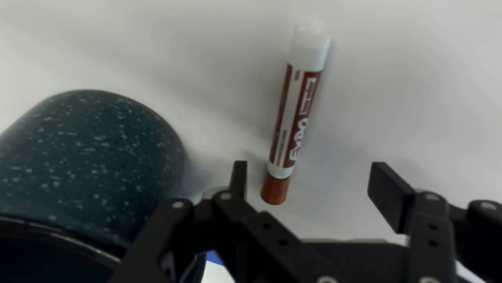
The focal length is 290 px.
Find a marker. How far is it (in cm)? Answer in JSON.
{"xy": [311, 43], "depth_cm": 14.0}
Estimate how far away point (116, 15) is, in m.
0.139
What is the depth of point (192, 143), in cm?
18.6
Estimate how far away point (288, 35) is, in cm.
14.6
